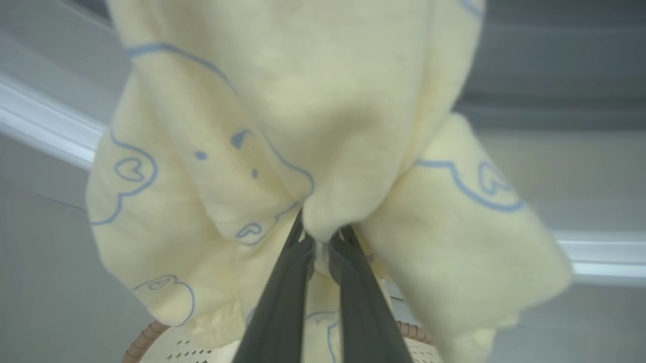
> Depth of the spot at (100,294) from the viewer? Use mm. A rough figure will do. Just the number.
274
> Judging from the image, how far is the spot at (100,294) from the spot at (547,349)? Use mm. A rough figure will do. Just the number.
556
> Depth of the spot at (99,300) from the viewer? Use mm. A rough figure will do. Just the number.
272
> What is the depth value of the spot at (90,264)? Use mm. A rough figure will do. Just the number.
280
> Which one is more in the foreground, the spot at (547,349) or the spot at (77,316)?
spot at (77,316)
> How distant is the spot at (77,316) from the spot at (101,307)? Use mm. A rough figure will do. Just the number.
23
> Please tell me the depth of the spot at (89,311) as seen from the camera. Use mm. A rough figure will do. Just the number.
265
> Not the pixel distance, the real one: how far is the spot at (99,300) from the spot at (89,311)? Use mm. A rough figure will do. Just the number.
14
